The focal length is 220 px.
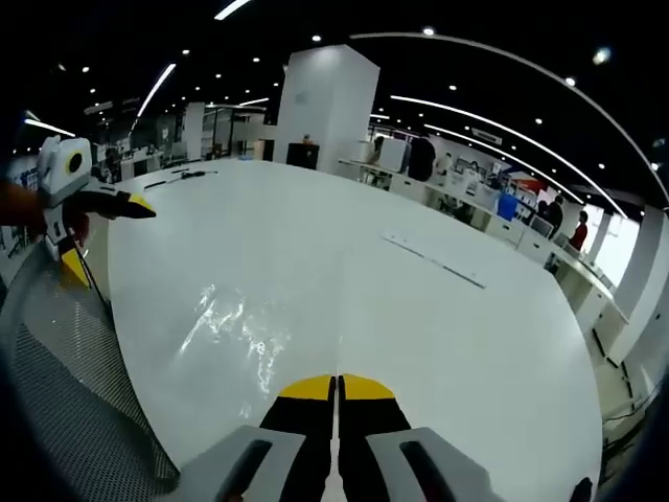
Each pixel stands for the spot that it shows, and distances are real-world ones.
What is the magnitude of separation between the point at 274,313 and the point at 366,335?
12.2 centimetres

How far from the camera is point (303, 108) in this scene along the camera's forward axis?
2.19 meters

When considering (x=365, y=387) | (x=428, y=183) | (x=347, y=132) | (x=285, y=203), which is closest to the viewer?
(x=365, y=387)

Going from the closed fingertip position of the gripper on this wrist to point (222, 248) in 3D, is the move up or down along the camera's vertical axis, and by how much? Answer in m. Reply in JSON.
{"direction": "up", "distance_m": 0.090}

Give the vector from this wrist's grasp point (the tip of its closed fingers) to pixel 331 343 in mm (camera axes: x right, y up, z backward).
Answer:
(-16, -37, -128)

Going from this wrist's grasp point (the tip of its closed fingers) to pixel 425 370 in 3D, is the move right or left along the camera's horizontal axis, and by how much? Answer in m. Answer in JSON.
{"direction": "right", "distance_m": 0.100}

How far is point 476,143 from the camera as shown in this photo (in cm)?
416.5

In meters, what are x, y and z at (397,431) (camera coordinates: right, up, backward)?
(0.022, -0.058, -0.060)

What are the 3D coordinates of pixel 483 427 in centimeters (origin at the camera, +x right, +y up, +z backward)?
(17.2, -18.7, -16.4)

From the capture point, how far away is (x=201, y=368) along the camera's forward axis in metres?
0.18

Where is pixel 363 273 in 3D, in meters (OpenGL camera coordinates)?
(0.050, -0.012, -0.398)

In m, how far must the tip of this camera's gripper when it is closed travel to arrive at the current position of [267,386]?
0.12

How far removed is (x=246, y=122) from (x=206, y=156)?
49.27 inches

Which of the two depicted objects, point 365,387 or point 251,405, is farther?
point 251,405

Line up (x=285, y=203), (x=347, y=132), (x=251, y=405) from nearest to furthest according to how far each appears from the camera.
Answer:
(x=251, y=405) → (x=285, y=203) → (x=347, y=132)

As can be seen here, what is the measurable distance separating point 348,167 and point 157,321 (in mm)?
2741

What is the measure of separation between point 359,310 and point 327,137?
2453 millimetres

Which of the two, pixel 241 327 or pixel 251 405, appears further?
pixel 241 327

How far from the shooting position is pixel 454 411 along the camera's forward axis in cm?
18.7

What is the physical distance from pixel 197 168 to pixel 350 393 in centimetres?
142.4

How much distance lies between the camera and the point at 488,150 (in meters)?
4.09

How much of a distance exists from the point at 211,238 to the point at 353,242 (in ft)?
1.03

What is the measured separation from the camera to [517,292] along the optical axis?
459 mm

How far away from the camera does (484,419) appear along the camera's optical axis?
17.3 cm

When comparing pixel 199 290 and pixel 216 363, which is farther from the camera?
pixel 199 290

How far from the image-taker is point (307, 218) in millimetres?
582

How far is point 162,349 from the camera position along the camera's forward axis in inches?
7.27
